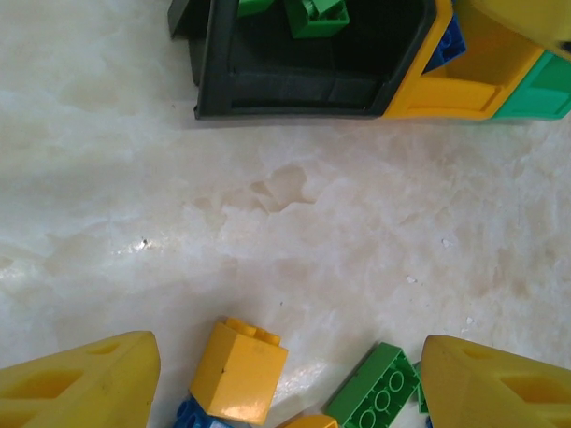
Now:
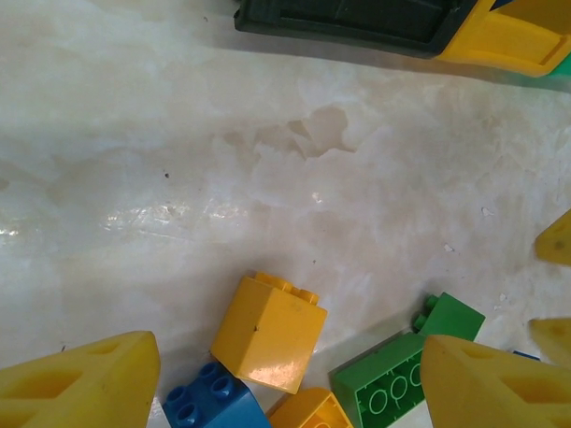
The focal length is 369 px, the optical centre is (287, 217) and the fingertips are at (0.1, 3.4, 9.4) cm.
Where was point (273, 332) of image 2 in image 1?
[239, 373]
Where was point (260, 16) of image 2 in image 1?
[214, 109]
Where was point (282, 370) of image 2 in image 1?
[249, 405]
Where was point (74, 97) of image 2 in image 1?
[64, 185]
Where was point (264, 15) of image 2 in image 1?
[218, 107]
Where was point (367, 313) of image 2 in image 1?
[335, 345]
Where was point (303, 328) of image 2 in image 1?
[266, 367]
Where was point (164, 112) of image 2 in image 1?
[140, 188]
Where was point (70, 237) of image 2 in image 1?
[64, 301]
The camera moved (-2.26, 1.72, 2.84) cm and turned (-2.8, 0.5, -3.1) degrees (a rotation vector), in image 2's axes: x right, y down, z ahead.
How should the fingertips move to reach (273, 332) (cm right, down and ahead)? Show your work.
In image 1: (239, 373)
Lens distortion: small
With the camera's turn undone = (239, 373) rotated by (2.8, -0.5, 3.1) degrees = (229, 350)
Shift in x = 229 - 273 = -44 px
Pixels from centre = 229 - 287 = -58 px
Depth = (focal length · move right - pixels from centre · move ahead) / shift = (369 · (-2.26) - (-58) · 2.84) / (-44) = (-833.94 - (-164.72)) / (-44) = -669.22 / (-44) = 15.2 cm
Right of the camera = (x - centre x) · depth / focal length = (273 - 287) · 15.2 / 369 = -0.6 cm
Down from the camera = (y - centre y) · depth / focal length = (332 - 217) · 15.2 / 369 = 4.7 cm
From the fingertips = (right, down, depth) - fingertips = (-0.6, 4.7, 15.2) - (0.1, 3.4, 9.4) = (-0.7, 1.3, 5.8) cm
Between the fingers? no
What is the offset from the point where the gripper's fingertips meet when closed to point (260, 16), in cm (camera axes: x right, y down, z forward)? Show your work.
In image 1: (214, 109)
Lens distortion: small
With the camera's turn undone = (214, 109) rotated by (2.8, -0.5, 3.1) degrees = (216, 85)
Shift in y = 85 - 16 = 69 px
Pixels from centre = 85 - 217 = -132 px
Depth = (focal length · move down - pixels from centre · move ahead) / shift = (369 · 1.72 - (-132) · 2.84) / 69 = (634.68 - (-374.88)) / 69 = 1009.56 / 69 = 14.6 cm
Right of the camera ≈ -1.1 cm
Down from the camera ≈ -8.1 cm
From the fingertips = (right, down, depth) - fingertips = (-1.1, -8.1, 14.6) - (0.1, 3.4, 9.4) = (-1.2, -11.5, 5.2) cm
Between the fingers? no
